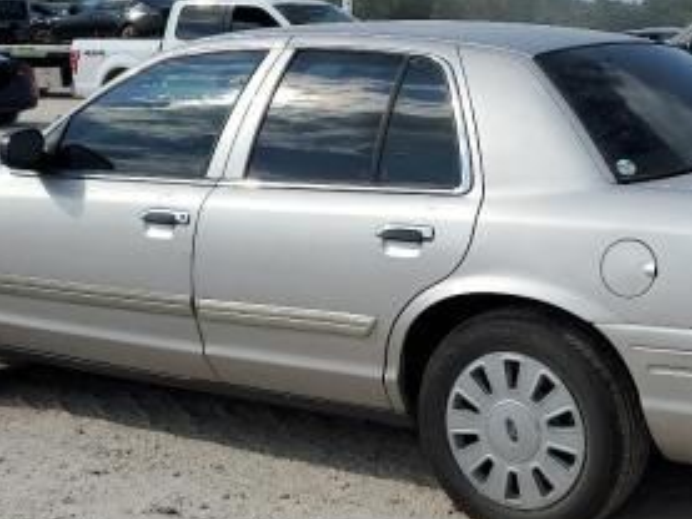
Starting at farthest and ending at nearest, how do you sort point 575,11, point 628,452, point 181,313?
point 575,11
point 181,313
point 628,452

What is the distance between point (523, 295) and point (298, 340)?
34.6 inches

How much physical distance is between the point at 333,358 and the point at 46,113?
2161 centimetres

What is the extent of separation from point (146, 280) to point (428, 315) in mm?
1125

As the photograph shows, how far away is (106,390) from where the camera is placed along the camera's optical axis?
19.3 feet

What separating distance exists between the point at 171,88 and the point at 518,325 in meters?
1.76

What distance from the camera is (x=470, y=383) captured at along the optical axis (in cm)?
403

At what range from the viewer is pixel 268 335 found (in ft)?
14.7

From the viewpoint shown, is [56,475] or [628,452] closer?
[628,452]

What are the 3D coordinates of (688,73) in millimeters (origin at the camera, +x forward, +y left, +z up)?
(4694, -1225, 669)

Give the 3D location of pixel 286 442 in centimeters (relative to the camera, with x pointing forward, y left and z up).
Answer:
(508, 22, -69)

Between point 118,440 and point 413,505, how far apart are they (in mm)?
1334

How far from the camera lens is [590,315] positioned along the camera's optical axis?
3.76 metres

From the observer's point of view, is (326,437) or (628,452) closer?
(628,452)

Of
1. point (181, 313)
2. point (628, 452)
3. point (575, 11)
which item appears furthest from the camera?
point (575, 11)

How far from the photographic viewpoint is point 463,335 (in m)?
4.04

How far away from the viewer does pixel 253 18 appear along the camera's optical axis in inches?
700

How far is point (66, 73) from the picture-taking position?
91.9ft

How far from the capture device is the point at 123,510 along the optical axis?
4.48 meters

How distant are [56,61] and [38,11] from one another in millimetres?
8341

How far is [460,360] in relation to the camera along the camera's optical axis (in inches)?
159

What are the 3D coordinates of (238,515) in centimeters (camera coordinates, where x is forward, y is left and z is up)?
(439, 34, -83)
